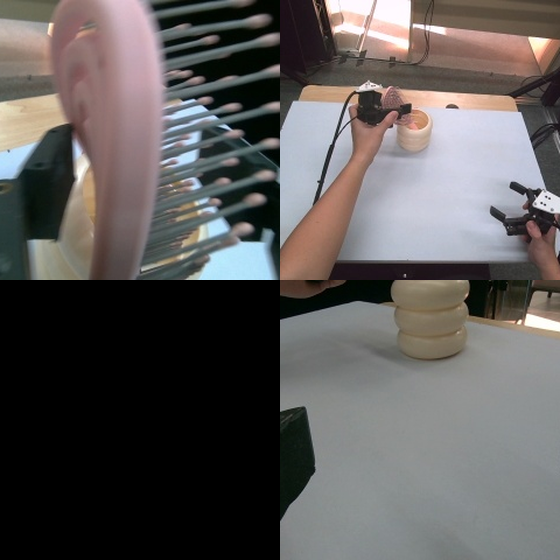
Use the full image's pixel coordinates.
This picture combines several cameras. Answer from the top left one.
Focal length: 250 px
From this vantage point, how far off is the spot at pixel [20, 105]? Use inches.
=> 13.4 inches
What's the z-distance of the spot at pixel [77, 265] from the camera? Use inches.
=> 4.9 inches
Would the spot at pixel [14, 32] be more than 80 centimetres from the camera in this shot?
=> Yep
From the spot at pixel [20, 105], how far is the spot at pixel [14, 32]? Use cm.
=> 184.4 centimetres
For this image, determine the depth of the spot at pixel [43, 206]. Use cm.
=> 7.6 centimetres
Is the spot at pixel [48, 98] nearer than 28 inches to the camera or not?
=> Yep
